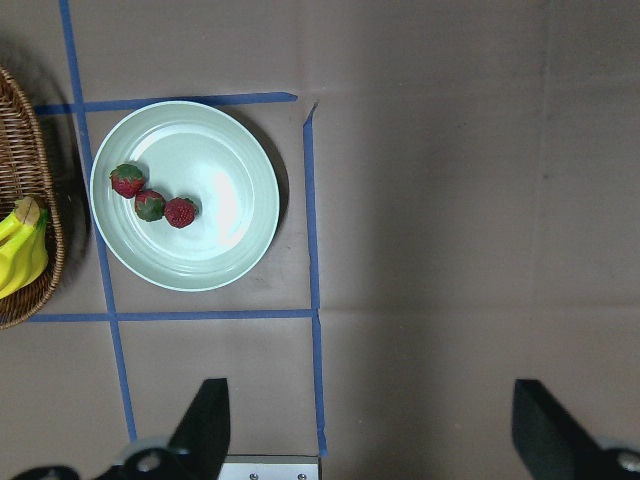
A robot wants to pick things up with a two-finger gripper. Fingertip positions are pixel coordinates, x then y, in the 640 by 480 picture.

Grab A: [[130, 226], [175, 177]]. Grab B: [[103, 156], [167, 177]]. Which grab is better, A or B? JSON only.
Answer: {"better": "A", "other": "blocked"}

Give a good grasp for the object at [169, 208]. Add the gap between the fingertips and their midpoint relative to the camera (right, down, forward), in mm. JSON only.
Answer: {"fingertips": [[143, 223], [164, 183]], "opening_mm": 52, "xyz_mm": [-183, -41, 502]}

